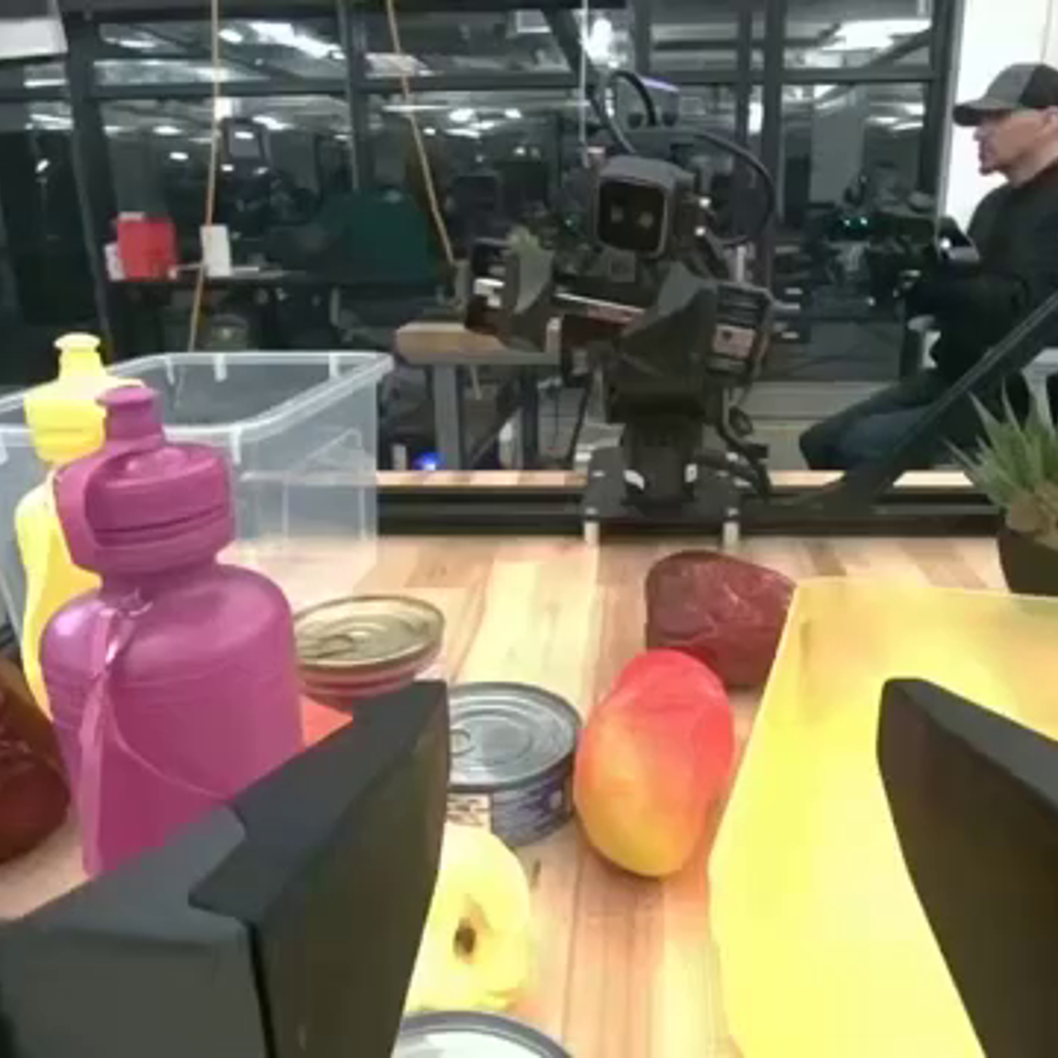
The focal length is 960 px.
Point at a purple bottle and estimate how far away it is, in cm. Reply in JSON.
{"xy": [166, 648], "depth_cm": 25.6}
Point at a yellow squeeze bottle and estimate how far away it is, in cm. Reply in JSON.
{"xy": [63, 401], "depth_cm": 38.3}
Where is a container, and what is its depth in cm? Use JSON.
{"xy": [310, 427], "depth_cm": 51.4}
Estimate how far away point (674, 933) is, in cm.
34.0
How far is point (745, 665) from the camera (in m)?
0.490
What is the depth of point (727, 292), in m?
0.546
